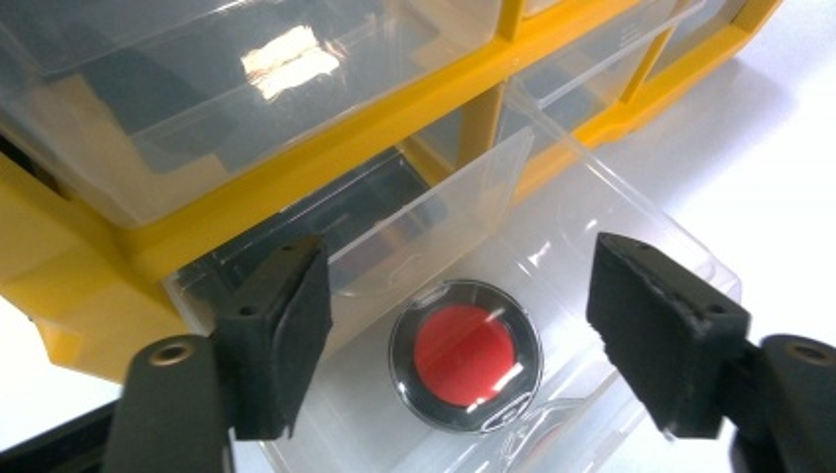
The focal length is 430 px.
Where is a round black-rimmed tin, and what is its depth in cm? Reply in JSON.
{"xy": [466, 355], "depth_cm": 17.4}
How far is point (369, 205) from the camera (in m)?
0.22
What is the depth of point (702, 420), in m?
0.07
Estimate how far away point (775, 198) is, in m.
0.25
